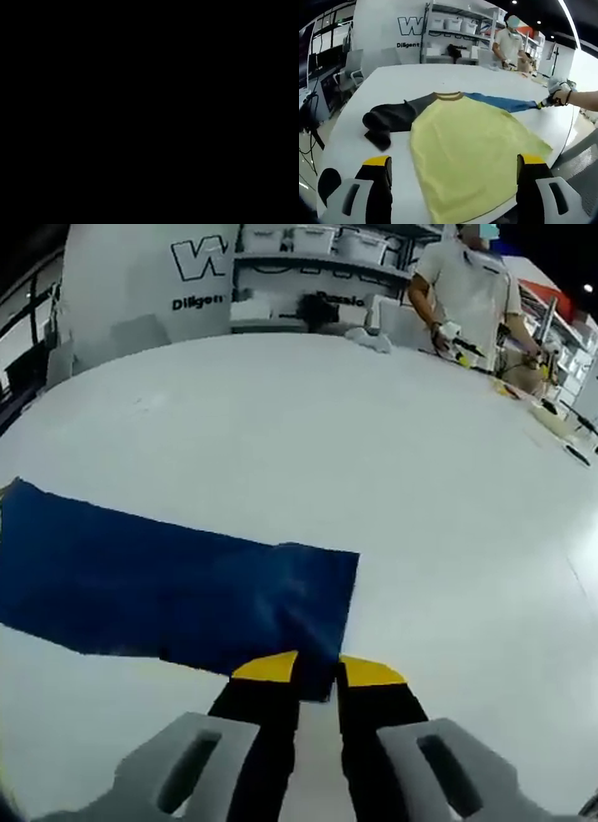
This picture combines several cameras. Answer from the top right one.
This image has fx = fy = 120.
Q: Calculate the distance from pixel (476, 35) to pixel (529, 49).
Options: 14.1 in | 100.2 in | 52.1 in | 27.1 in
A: 100.2 in
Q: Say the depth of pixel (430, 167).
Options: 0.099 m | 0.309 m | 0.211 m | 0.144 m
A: 0.211 m
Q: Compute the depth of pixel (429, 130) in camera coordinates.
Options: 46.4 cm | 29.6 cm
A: 29.6 cm
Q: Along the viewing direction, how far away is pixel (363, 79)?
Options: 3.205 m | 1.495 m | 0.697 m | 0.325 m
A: 1.495 m
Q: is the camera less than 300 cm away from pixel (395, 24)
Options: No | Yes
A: Yes
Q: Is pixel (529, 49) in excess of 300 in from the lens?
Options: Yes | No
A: No
